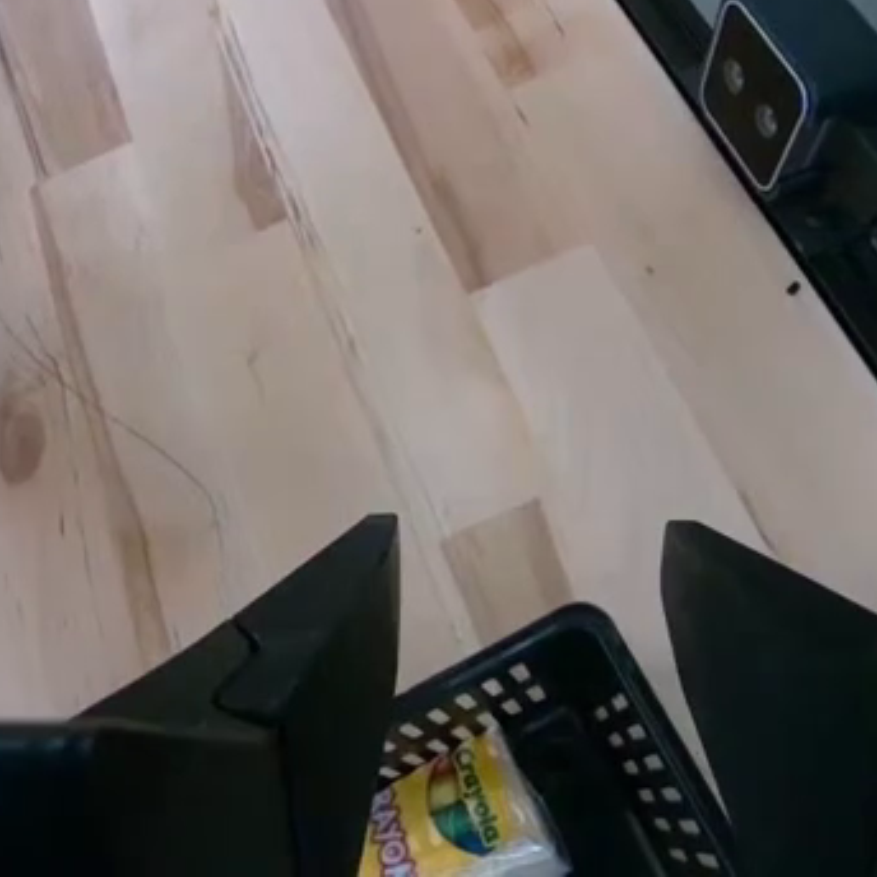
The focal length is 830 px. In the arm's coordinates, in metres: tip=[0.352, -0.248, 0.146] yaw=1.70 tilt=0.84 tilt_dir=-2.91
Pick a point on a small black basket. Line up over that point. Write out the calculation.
Small black basket: at (564, 661)
Going straight down, the gripper lands at: (551, 700)
Gap right in the image ~ 0.004 m
Gap up in the image ~ 0.006 m
Image right, in the arm's axes = (cos(yaw), sin(yaw)) = (cos(1.70), sin(1.70)) = (-0.129, 0.992)
Image up, in the arm's axes = (-sin(yaw), cos(yaw)) = (-0.992, -0.129)
Move = gap right * image right + gap up * image up = 0.004 * (-0.129, 0.992) + 0.006 * (-0.992, -0.129) = (-0.006, 0.003) m
Target = tip + move = (0.352, -0.248) + (-0.006, 0.003) = (0.346, -0.245) m
Distance to move = sqrt((-0.006)**2 + 0.003**2) = 0.007 m
Lined up already (within 0.02 m)? 0.007 < 0.02, so yes
